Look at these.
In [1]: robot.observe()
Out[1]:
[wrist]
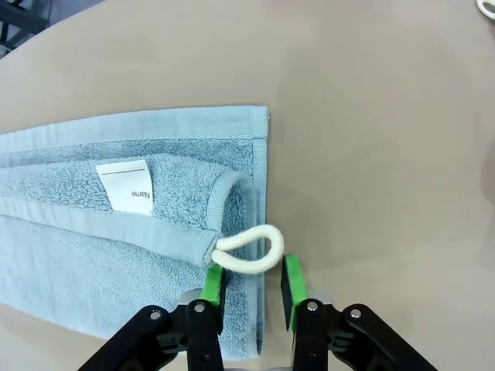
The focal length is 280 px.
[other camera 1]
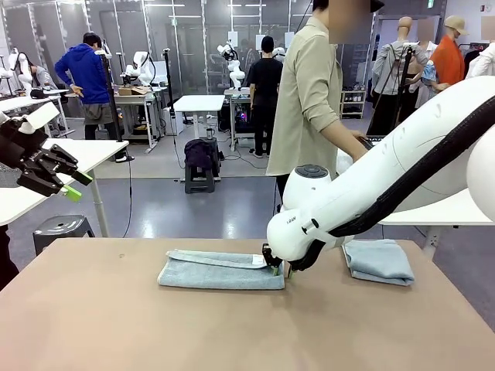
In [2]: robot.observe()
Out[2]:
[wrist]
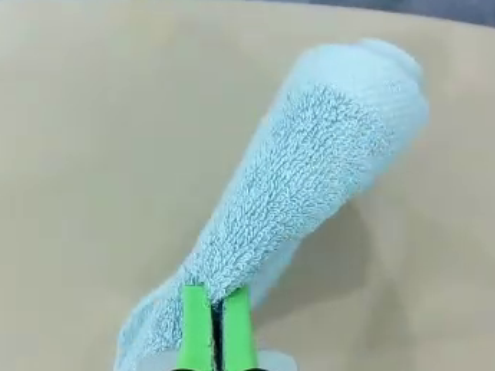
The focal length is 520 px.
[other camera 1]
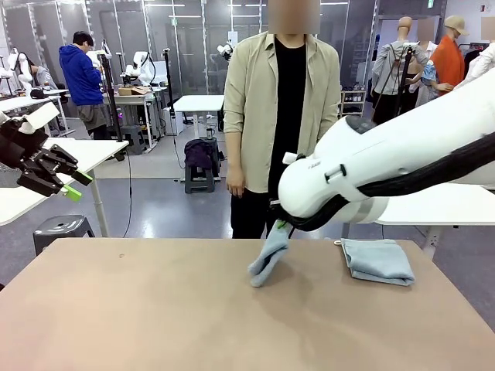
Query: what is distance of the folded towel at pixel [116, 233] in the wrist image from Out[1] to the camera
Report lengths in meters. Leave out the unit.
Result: 0.160
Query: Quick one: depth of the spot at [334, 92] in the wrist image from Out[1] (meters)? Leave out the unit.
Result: 0.145
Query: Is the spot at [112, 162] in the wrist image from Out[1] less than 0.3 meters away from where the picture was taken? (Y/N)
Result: Y
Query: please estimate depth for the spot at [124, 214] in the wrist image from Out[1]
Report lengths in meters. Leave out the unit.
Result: 0.157
